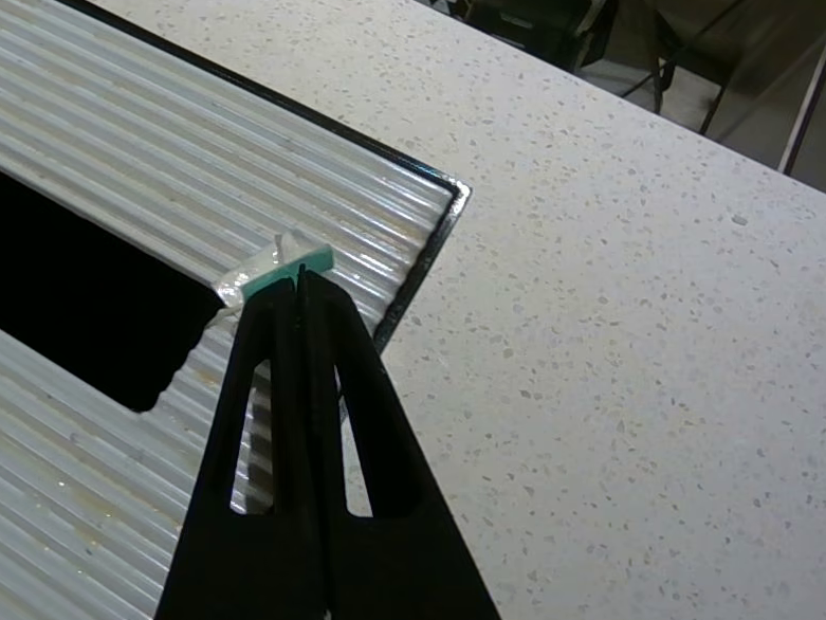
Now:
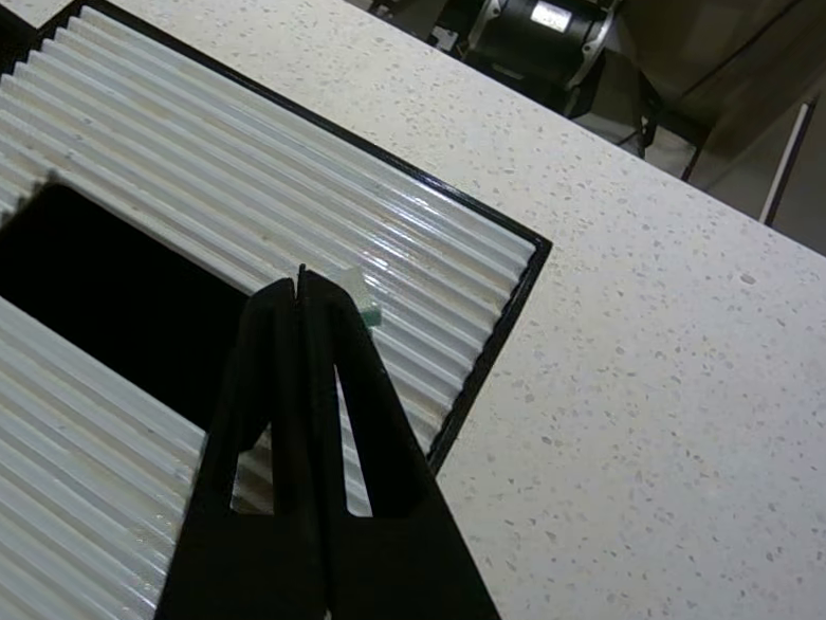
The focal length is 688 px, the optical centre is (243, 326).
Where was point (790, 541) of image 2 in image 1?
[779, 486]
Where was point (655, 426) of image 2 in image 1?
[638, 376]
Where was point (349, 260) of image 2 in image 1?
[260, 219]
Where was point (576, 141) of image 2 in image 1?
[559, 86]
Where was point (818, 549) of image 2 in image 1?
[807, 493]
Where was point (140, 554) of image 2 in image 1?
[35, 517]
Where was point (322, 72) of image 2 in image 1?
[293, 31]
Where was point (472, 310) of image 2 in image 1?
[382, 261]
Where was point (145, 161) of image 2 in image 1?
[53, 128]
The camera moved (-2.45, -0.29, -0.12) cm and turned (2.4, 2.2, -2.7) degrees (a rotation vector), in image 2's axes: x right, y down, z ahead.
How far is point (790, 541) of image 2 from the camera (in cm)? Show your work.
Same point in image 1: (779, 486)
Lens distortion: small
Without the rotation = (779, 486) rotated by (-2.4, -2.2, 2.7) degrees = (735, 536)
Parallax in x = 735 - 790 = -55 px
Pixels from centre = 735 - 243 = 492 px
Depth = (focal length * move right - pixels from centre * move ahead) / parallax = (688 * (-2.45) - 492 * (-0.12)) / (-55) = (-1685.6 - (-59.04)) / (-55) = -1626.56 / (-55) = 29.6 cm
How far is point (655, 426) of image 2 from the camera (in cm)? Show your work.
Same point in image 1: (638, 376)
Lens distortion: small
Without the rotation = (638, 376) rotated by (-2.4, -2.2, 2.7) degrees = (602, 421)
Parallax in x = 602 - 655 = -53 px
Pixels from centre = 602 - 243 = 359 px
Depth = (focal length * move right - pixels from centre * move ahead) / parallax = (688 * (-2.45) - 359 * (-0.12)) / (-53) = (-1685.6 - (-43.08)) / (-53) = -1642.52 / (-53) = 31.0 cm
